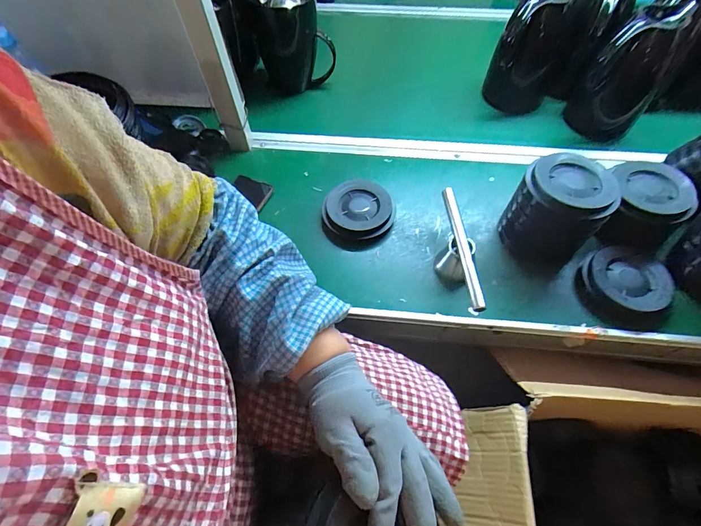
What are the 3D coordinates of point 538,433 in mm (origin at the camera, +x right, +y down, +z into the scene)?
(340, 308, 651)

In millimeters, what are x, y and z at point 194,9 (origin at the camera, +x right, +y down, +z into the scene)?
(-213, -346, 491)

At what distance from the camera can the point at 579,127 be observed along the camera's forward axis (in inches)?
29.61

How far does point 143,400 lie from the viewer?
0.675ft

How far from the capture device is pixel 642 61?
62.9 cm

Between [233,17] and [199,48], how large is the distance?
0.623 feet

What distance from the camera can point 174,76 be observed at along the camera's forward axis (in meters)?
0.61

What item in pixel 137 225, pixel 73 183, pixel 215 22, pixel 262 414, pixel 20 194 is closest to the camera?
pixel 20 194

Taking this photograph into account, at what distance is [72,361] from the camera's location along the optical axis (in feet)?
0.59

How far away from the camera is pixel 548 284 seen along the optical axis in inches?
22.09

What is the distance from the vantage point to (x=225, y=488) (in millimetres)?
248

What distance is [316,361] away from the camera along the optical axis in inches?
12.59

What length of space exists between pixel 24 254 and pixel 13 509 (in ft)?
0.35

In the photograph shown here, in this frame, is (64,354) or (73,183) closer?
(64,354)

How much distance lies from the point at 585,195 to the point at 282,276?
1.415 ft

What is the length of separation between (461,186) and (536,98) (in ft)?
1.16

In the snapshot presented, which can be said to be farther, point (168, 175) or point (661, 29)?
point (661, 29)

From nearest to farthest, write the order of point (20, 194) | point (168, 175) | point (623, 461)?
1. point (20, 194)
2. point (168, 175)
3. point (623, 461)

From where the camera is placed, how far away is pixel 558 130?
768 millimetres

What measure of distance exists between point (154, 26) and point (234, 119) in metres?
0.17

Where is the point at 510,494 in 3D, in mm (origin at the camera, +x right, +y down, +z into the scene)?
(198, 286, 445)

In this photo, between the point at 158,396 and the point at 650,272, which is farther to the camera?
the point at 650,272

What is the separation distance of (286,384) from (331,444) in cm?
10.3
